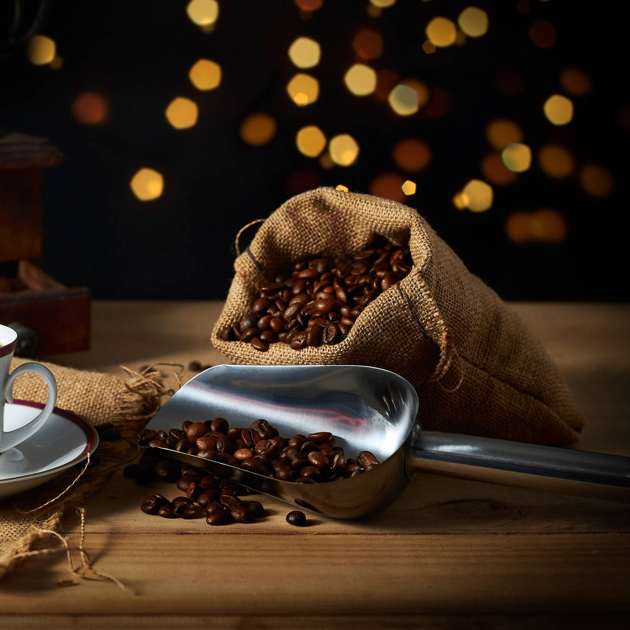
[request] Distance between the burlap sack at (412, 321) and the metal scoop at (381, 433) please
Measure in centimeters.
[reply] approx. 6.0 cm
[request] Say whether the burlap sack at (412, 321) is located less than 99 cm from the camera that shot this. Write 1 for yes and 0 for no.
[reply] 1
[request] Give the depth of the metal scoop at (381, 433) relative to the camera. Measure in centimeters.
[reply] approx. 70.6 cm
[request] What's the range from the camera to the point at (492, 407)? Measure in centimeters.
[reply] approx. 75.1 cm
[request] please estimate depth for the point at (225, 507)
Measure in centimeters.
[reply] approx. 66.7 cm
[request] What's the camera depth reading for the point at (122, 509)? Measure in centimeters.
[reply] approx. 67.6 cm
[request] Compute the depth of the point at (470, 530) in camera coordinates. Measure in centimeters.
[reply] approx. 66.0 cm
